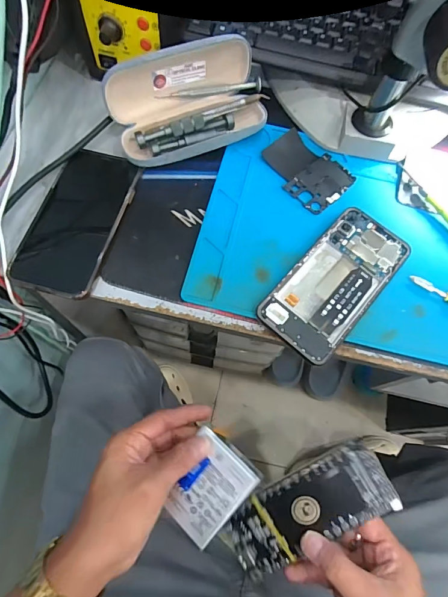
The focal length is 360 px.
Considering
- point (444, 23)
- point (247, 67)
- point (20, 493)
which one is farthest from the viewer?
point (20, 493)

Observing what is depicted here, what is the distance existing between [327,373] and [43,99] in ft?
2.892

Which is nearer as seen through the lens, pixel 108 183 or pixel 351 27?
pixel 351 27

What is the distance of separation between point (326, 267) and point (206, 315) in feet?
0.405

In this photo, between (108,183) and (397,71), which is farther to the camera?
(108,183)

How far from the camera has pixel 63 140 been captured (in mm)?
403

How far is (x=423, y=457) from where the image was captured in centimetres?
57.0

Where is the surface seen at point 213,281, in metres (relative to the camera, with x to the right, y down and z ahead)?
(-0.010, -0.016, 0.343)

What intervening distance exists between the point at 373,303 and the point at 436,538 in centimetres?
30.6

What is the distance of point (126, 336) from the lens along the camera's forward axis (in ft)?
2.723

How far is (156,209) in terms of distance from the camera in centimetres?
37.0

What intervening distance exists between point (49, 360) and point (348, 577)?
520 millimetres

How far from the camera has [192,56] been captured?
0.376m

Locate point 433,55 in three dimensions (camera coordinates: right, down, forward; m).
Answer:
(0.151, -0.175, 0.263)

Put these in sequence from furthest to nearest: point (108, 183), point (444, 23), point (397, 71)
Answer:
1. point (108, 183)
2. point (397, 71)
3. point (444, 23)

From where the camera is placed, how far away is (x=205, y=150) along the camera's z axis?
0.387m

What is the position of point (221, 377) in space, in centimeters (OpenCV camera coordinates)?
(-0.6, 21.6, 100.5)

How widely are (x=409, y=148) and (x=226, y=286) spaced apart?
257 millimetres

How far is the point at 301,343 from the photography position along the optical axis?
1.046 ft

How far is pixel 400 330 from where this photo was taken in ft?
1.103

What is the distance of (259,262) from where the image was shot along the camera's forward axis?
35.6 centimetres

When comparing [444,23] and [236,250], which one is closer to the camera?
[444,23]

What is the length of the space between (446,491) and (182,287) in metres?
0.424
